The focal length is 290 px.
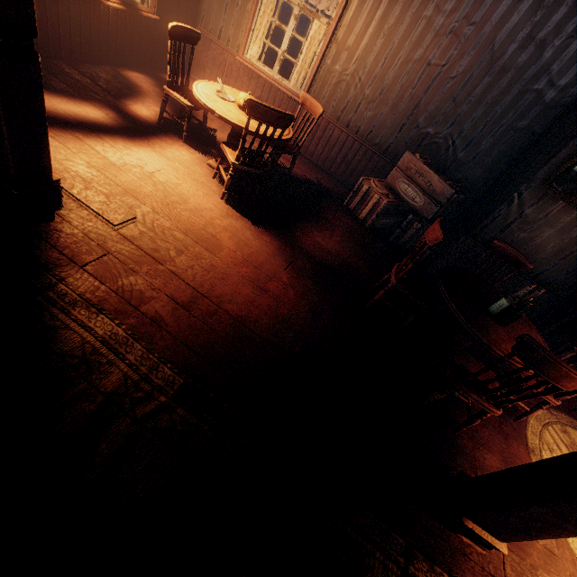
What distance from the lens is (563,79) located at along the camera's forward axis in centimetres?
418

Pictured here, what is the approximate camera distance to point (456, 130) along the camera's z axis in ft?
16.3

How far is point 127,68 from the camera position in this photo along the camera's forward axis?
16.8 ft

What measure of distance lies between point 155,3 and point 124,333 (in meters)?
5.84

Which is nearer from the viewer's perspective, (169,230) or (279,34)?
(169,230)

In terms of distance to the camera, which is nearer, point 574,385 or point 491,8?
point 574,385

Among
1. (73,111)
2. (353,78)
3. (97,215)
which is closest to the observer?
(97,215)

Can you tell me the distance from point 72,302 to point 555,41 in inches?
262

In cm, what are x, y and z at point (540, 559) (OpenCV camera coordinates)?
(205, 220, 234)

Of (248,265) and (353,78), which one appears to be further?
(353,78)

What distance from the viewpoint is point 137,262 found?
2.50 m

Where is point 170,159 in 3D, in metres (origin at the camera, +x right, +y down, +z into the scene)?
(-1.55, -1.71, 3.81)

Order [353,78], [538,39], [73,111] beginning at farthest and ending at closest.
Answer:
[353,78], [538,39], [73,111]

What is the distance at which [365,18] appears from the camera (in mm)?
4715

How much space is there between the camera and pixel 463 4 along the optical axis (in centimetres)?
421

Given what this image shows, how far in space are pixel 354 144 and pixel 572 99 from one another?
3219 mm

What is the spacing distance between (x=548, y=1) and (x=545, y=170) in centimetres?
233

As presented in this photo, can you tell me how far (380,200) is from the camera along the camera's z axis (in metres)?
4.76

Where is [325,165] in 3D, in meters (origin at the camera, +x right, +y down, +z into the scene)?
(0.77, -2.60, 6.11)

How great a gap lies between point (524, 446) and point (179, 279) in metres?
4.04

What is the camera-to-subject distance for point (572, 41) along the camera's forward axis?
3.98 m

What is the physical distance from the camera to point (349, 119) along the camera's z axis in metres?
5.53

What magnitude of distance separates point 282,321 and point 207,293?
752mm
